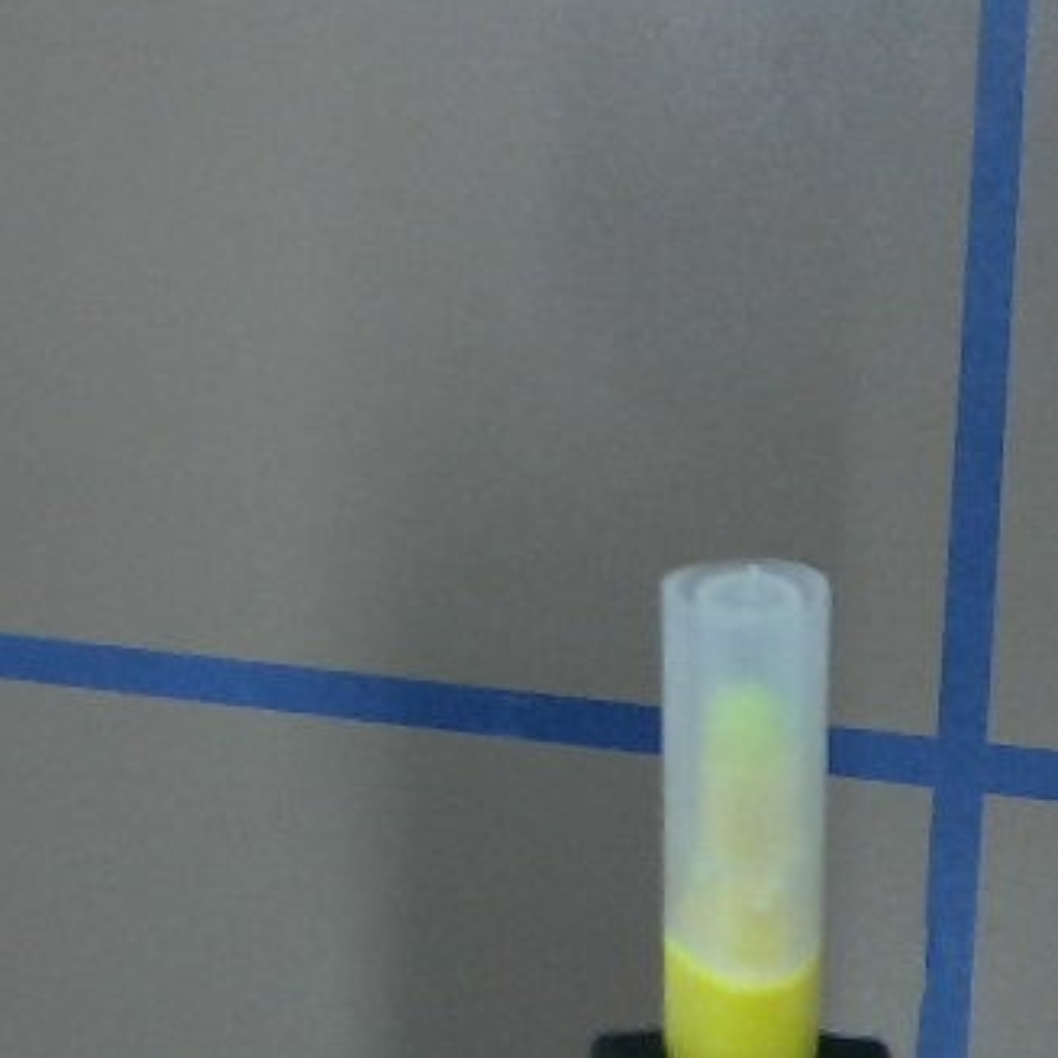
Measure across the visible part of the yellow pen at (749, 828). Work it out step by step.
True size ~ 1.6 cm
Edges: (666, 828), (820, 828)
Size in the image = 820 - 666 = 154 px
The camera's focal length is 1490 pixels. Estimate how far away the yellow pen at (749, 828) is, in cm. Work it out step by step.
Depth = focal length * true size / size in the image = 1490 * 1.6 / 154 = 15.5 cm
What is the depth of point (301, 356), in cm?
33.3
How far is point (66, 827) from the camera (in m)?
0.33
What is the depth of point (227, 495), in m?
0.33
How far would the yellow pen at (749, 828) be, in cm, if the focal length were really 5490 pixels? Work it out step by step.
Depth = focal length * true size / size in the image = 5490 * 1.6 / 154 = 57.0 cm
